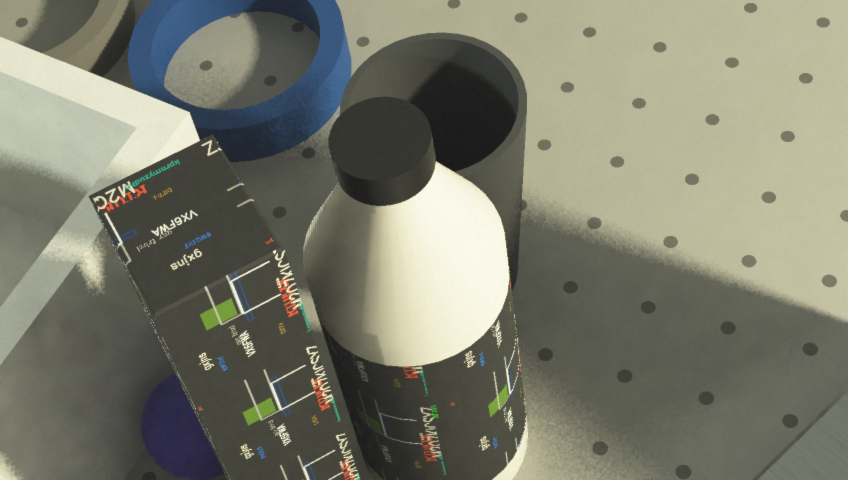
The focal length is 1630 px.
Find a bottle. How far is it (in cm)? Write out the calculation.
Position in the image: (416, 304)
Edge pixels: (314, 303), (509, 280)
Size in the image = √((509 - 314)² + (303 - 280)²) = 196 px
True size ≈ 6.3 cm
Depth = focal length · true size / size in the image = 1630 · 6.3 / 196 = 52.4 cm
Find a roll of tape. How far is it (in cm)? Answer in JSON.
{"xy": [262, 119], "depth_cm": 69.7}
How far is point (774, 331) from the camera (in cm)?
64.2
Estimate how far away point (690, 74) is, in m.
0.715
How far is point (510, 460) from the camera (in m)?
0.607
